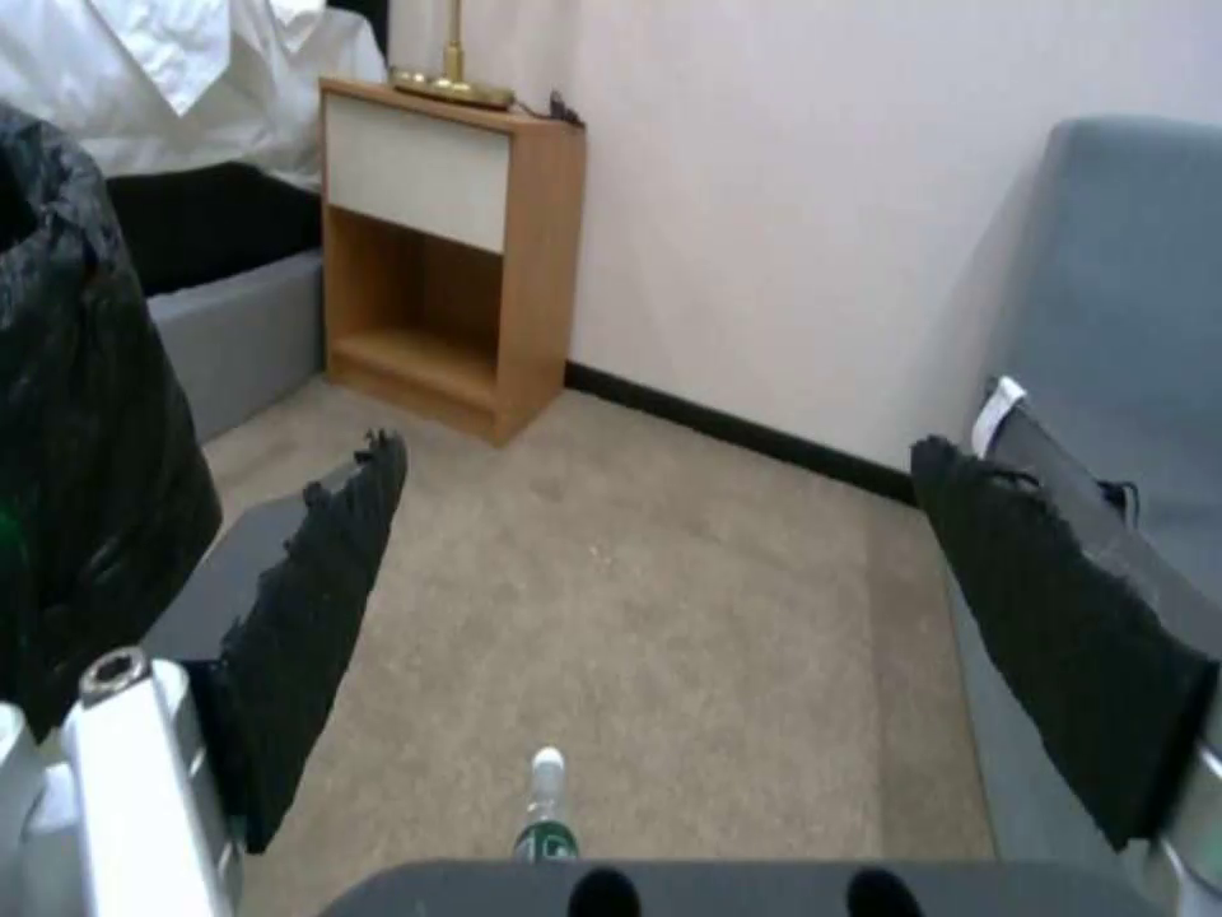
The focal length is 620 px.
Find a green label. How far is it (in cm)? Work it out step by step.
Position in the image: (549, 832)
Edge pixels: (517, 841), (575, 841)
Size in pixels = 575 − 517 = 58 px
Physical size ≈ 5.0 cm
Depth = focal length × physical size ÷ size in pixels = 620 × 5.0 ÷ 58 = 53.4 cm
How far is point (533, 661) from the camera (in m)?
0.766
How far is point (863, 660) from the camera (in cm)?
87.3
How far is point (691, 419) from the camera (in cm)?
136.8
